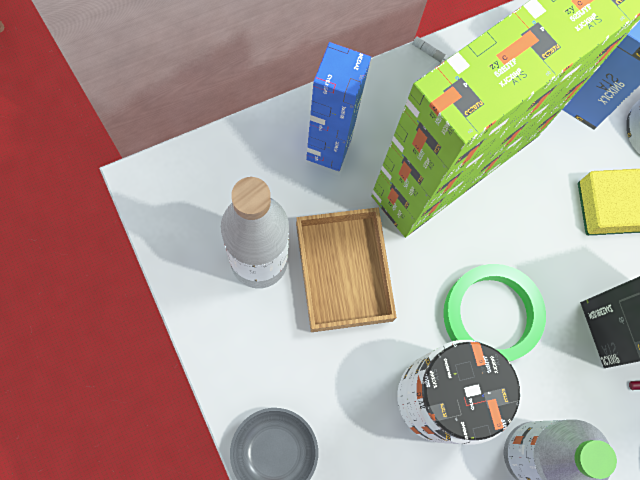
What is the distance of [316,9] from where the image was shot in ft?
4.71

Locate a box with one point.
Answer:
(493, 101)

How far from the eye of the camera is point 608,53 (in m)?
0.67

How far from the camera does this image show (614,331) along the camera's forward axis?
2.500ft

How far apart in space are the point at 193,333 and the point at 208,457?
0.96 meters

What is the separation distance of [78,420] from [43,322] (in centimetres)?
23.2

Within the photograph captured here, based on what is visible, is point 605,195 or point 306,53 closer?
point 605,195

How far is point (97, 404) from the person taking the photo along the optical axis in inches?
66.54

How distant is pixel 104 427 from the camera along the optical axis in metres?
1.68

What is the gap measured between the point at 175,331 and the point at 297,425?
15.7cm

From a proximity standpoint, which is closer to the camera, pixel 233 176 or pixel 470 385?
pixel 470 385

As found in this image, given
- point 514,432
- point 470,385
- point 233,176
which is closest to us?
point 470,385

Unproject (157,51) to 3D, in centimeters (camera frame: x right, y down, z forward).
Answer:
(-27.8, -32.2, 132.8)

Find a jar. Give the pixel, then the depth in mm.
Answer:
(459, 393), 657 mm

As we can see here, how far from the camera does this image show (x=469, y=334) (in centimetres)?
81.0

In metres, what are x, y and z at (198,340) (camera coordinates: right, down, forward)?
(-0.124, 0.103, 0.795)

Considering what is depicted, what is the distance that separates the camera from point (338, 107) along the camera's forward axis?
0.69m

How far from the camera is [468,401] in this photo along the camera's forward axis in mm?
656

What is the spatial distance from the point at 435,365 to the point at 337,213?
8.36 inches
